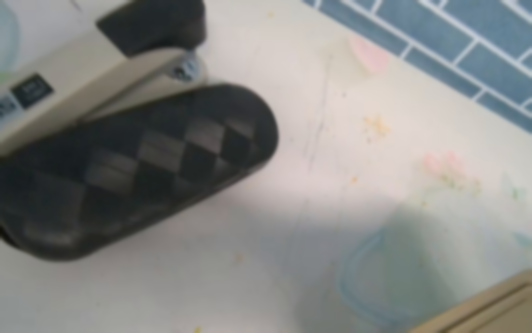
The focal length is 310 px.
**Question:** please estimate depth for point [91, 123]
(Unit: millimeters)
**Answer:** 189

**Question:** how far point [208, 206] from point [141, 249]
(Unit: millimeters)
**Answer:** 48

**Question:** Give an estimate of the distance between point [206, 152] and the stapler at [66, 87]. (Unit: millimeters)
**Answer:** 75

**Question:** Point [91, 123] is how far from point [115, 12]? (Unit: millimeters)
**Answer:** 67

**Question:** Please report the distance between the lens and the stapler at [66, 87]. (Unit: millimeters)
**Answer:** 189

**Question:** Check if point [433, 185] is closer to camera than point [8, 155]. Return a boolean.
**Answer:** false

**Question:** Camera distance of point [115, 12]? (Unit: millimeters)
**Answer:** 214

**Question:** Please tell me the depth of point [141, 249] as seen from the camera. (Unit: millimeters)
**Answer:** 196

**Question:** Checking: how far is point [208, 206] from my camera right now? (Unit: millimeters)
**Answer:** 222

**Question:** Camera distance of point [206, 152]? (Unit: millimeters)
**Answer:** 203

